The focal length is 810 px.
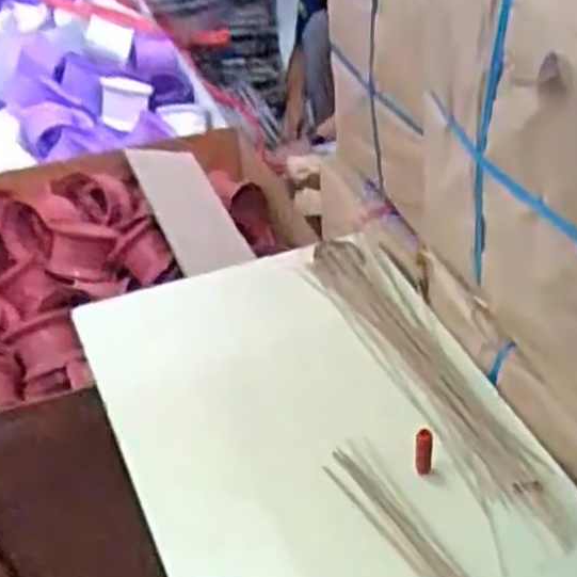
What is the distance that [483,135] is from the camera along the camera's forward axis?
75.5cm

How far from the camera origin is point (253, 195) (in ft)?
5.201

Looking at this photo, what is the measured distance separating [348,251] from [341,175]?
28.1 cm

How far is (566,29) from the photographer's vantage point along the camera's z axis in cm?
62.2

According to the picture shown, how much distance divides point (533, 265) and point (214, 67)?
2.126 meters

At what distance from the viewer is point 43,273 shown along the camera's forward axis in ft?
4.920

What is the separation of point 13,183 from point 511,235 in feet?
3.783

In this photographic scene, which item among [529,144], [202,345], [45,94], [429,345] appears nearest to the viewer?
[529,144]

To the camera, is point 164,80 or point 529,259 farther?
point 164,80

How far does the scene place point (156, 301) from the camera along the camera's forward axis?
110.7cm

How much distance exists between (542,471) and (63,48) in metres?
1.809

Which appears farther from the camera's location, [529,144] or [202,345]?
[202,345]

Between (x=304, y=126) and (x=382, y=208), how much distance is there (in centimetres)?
127.5

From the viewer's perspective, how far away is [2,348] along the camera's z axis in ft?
4.308

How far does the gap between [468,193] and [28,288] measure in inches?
35.76

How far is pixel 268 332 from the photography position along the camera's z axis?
3.469ft

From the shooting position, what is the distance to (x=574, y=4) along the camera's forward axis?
0.626 m

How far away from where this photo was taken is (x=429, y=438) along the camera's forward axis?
0.800 metres

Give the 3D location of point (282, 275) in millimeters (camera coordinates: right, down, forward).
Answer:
(-3, -14, 1090)

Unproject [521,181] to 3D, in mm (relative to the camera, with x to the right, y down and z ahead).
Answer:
(207, -95, 718)

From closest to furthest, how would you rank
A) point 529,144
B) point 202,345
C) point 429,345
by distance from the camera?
point 529,144 < point 429,345 < point 202,345

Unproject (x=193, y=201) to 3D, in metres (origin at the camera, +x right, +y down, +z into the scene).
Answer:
(-0.157, -0.148, 1.549)

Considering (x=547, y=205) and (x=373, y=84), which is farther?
(x=373, y=84)
